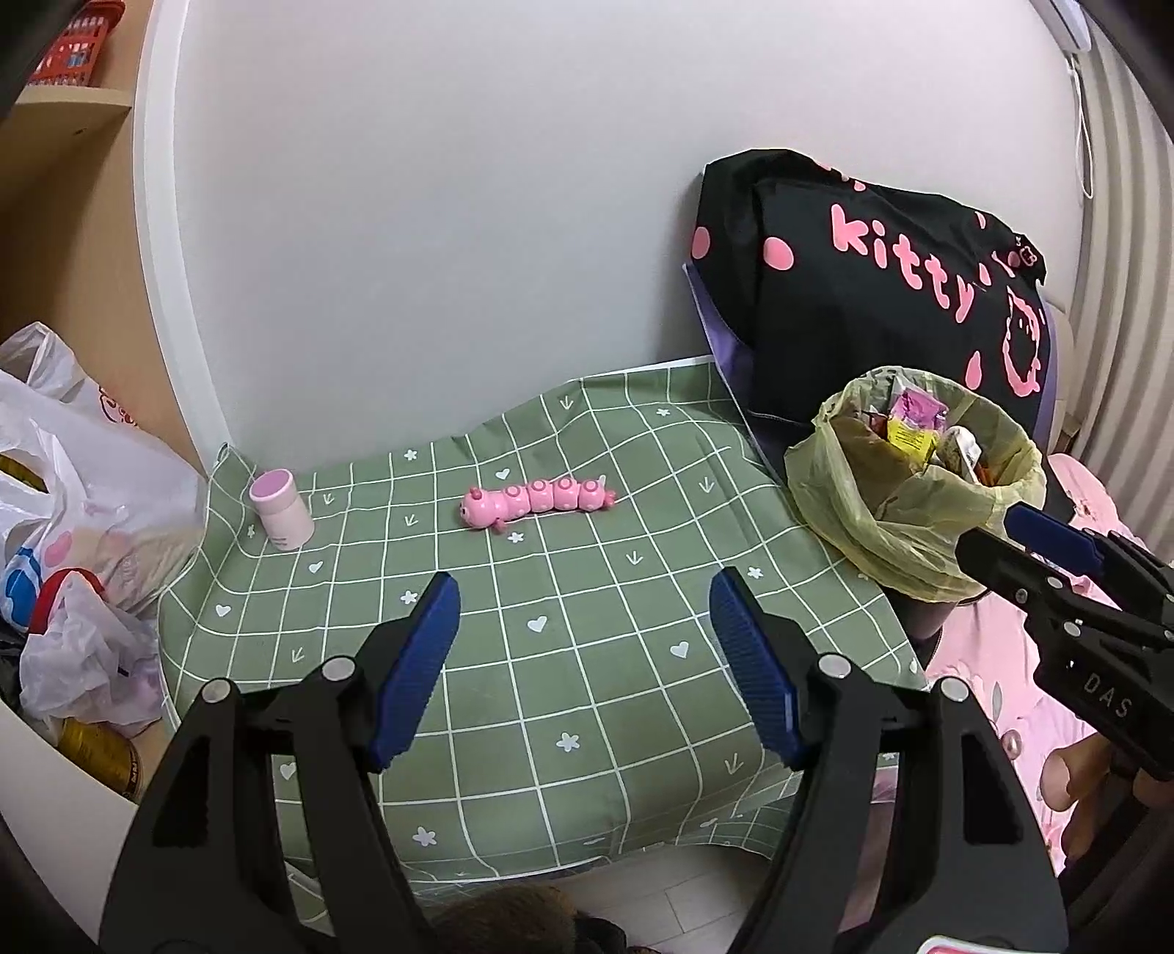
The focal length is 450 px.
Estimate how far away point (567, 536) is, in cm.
40.1
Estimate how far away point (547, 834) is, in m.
0.198
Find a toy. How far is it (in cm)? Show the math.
Pixel: (483, 508)
Opposite edges: (460, 512), (614, 494)
Span in pixels = sqrt((614 - 460)^2 + (512 - 494)^2) = 155 px
Real span ≈ 14.4 cm
Distance from the camera = focal length * real span / span in pixels = 450 * 14.4 / 155 = 41.8 cm
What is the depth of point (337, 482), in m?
0.453
